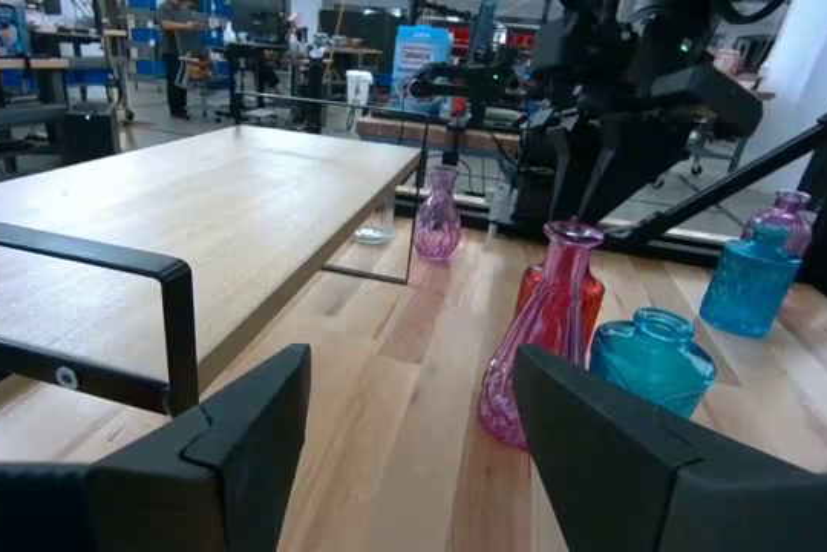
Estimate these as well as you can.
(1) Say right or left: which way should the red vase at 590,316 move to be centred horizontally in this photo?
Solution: Left
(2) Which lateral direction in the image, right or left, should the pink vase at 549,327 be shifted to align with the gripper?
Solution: Left
